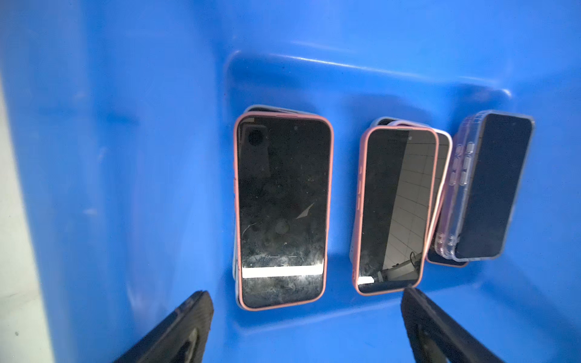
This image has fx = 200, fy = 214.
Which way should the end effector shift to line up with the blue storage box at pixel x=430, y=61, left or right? right
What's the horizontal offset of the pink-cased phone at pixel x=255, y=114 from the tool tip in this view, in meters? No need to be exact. left: 0.03 metres
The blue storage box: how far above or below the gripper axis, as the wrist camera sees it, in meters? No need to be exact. up: 0.10 metres
